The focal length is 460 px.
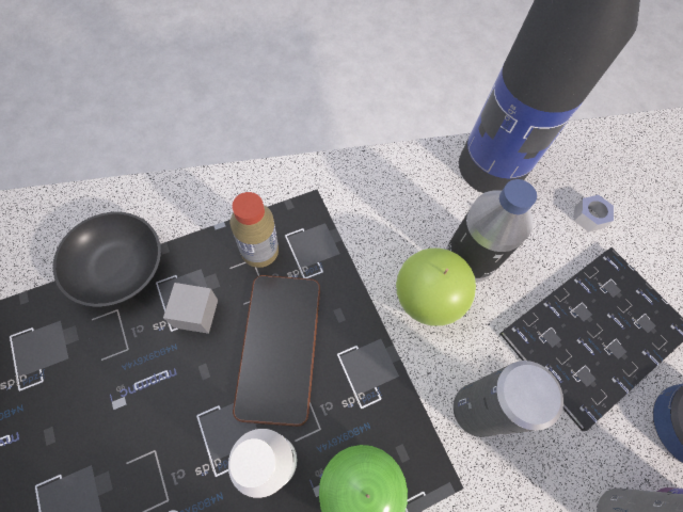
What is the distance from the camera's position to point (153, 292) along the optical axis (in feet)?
1.680

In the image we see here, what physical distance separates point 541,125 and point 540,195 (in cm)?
15.0

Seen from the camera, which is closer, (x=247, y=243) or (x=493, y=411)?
(x=493, y=411)

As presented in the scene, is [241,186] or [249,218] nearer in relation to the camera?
[249,218]

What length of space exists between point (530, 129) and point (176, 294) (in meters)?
0.403

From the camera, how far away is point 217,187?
1.876 ft

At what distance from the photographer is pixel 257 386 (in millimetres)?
469

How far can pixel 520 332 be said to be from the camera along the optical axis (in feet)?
1.658

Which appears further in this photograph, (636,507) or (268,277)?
(268,277)

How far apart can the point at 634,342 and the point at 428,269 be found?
0.256 meters

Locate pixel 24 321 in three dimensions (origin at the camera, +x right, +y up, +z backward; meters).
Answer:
(-0.341, -0.071, -0.492)

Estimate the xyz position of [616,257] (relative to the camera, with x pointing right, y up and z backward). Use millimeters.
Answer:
(330, -2, -549)

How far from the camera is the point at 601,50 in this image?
379mm

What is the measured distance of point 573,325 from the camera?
1.678 ft

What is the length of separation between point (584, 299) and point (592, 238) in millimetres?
91

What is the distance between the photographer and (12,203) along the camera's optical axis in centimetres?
54.8

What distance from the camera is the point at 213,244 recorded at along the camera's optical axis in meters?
0.540
